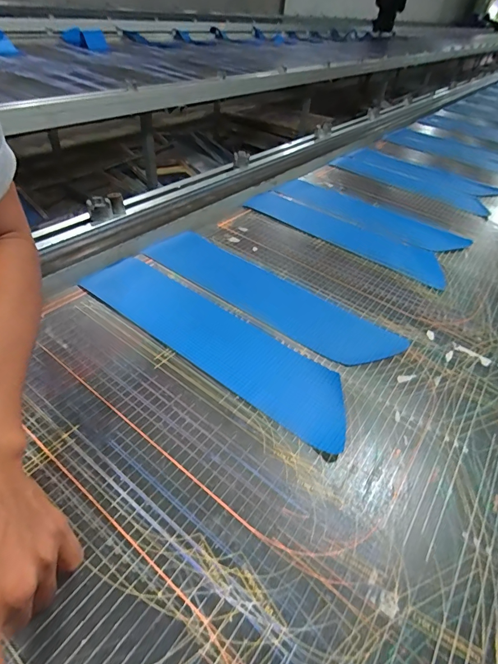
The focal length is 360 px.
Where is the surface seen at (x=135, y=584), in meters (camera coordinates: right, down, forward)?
(-0.086, 0.192, 0.271)

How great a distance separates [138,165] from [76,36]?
58.3 cm

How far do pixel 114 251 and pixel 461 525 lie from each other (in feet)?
1.892

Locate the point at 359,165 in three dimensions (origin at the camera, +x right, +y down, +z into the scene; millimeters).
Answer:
(305, -458, 986)

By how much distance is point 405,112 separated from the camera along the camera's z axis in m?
1.470

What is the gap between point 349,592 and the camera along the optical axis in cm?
28.0

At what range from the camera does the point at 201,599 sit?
0.269 metres

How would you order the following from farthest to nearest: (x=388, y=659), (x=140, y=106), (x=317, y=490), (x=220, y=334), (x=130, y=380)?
(x=140, y=106), (x=220, y=334), (x=130, y=380), (x=317, y=490), (x=388, y=659)

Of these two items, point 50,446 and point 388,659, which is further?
point 50,446

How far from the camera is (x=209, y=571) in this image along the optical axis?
0.924 ft

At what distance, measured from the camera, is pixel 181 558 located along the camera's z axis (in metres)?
0.286

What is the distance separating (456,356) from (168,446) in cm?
39.2

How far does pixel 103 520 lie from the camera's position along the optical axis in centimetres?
30.1

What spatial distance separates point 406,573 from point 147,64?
192.5 cm

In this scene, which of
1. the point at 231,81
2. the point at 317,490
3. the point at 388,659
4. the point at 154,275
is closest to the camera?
the point at 388,659

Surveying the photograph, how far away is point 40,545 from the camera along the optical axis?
23.2 centimetres

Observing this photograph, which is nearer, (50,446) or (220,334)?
(50,446)

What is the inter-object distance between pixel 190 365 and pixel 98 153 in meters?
2.192

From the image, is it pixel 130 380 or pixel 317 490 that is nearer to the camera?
pixel 317 490

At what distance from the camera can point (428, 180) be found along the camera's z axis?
953 mm

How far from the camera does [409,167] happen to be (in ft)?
3.401

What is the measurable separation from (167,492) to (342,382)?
0.233m

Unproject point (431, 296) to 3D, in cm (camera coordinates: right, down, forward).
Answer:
(29.3, -5.7, 57.4)
